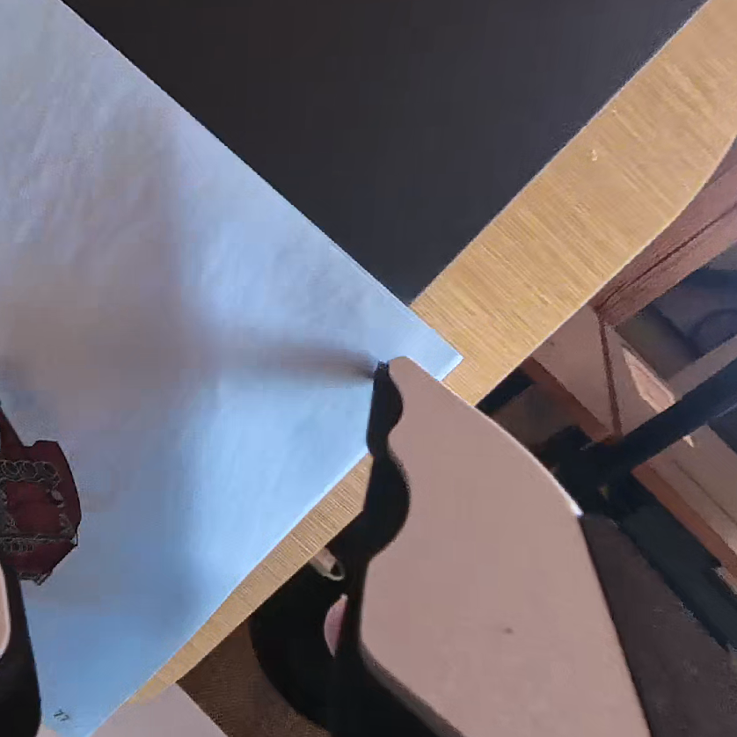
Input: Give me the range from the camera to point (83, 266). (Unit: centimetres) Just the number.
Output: 12.8
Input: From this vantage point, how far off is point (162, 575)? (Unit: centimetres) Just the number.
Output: 14.8
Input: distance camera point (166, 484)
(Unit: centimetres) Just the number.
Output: 14.3
